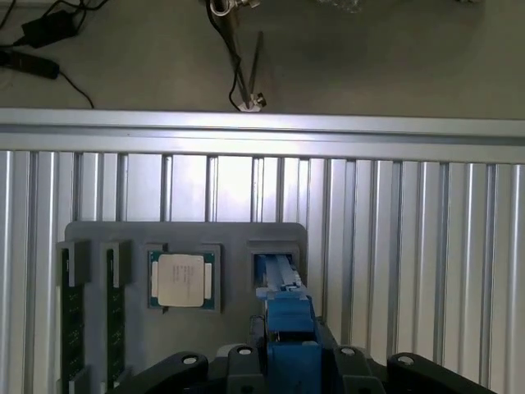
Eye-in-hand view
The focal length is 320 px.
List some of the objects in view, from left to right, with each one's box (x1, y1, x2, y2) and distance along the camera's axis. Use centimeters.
black power adapter: [21, 11, 78, 48], 111.7 cm
green RAM module: [61, 249, 84, 394], 25.9 cm
gray plastic tray: [66, 222, 308, 394], 27.1 cm
green RAM module: [106, 249, 126, 389], 25.9 cm
metal stand: [215, 0, 267, 112], 75.6 cm

